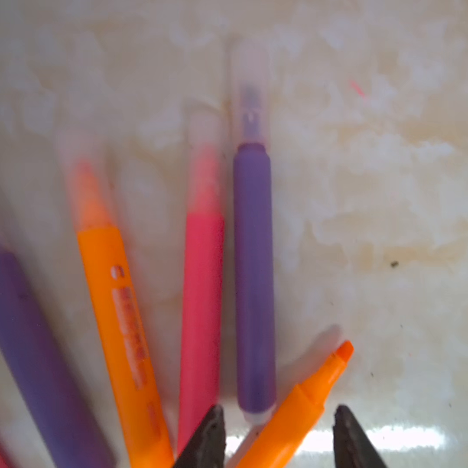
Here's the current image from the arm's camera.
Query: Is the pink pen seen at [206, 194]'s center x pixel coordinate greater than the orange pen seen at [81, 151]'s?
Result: yes
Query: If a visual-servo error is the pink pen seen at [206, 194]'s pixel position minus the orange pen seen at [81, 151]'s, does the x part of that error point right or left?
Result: right
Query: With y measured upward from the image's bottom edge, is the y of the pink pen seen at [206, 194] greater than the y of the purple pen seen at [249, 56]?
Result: no
